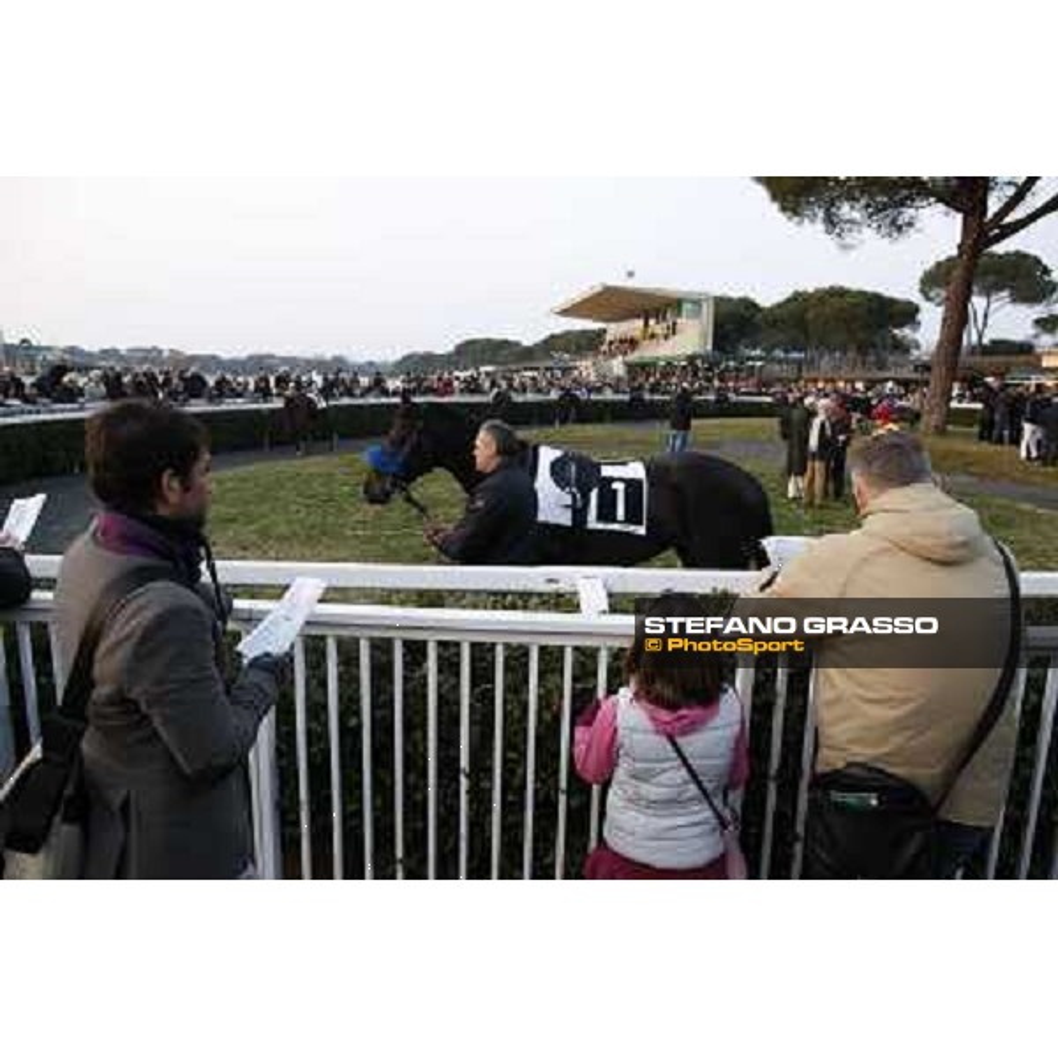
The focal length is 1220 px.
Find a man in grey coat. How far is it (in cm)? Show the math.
Location: (161, 662)
Opposite edges: (133, 401), (178, 877)
Apparent size = sqrt((178 - 133)**2 + (877 - 401)**2) = 478 px
Actual size ~ 92.3 cm
Depth = focal length * actual size / apparent size = 1220 * 92.3 / 478 = 235.6 cm
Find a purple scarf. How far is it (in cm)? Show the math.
Location: (152, 540)
Opposite edges: (96, 521), (201, 558)
Apparent size = sqrt((201 - 96)**2 + (558 - 521)**2) = 111 px
Actual size ~ 21.5 cm
Depth = focal length * actual size / apparent size = 1220 * 21.5 / 111 = 236.3 cm
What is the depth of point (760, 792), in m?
3.213
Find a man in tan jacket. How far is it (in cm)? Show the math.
Location: (901, 697)
Opposite edges: (898, 432), (908, 873)
Apparent size = sqrt((908 - 898)**2 + (873 - 432)**2) = 441 px
Actual size ~ 97.6 cm
Depth = focal length * actual size / apparent size = 1220 * 97.6 / 441 = 270.0 cm
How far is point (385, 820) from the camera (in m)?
3.339
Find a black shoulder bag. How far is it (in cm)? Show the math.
Location: (889, 803)
Opposite edges: (829, 877), (1020, 591)
Apparent size = sqrt((1020 - 829)**2 + (877 - 591)**2) = 344 px
Actual size ~ 77.6 cm
Depth = focal length * actual size / apparent size = 1220 * 77.6 / 344 = 275.2 cm
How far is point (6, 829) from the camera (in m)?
2.450
